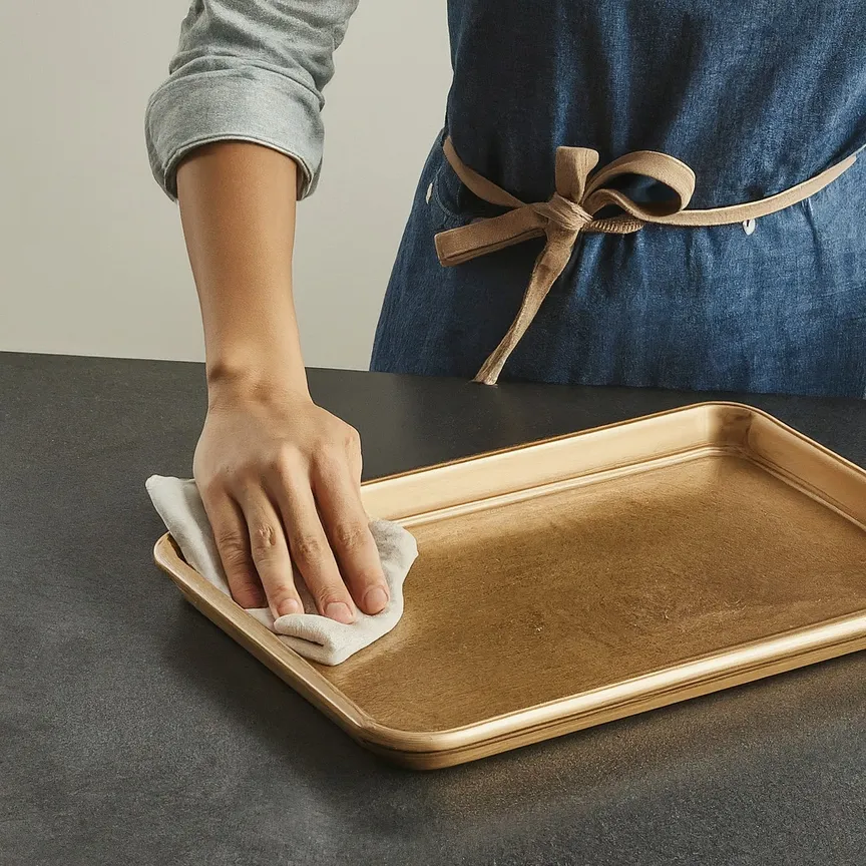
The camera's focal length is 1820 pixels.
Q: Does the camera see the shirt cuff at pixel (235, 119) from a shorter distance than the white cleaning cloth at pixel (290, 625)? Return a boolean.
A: False
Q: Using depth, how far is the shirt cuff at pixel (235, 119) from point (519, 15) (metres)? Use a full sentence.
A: The distance from the shirt cuff at pixel (235, 119) to point (519, 15) is 0.23 metres.
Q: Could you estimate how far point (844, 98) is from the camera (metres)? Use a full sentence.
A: Measured from the camera, point (844, 98) is 1.36 metres away.
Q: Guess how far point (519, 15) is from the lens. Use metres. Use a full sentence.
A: Relative to the camera, point (519, 15) sits at a depth of 1.34 metres.
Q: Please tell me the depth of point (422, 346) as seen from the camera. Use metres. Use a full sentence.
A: Along the camera's viewing axis, point (422, 346) is 1.51 metres out.
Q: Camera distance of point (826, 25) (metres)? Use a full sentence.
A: Seen from the camera, point (826, 25) lies at a depth of 1.33 metres.
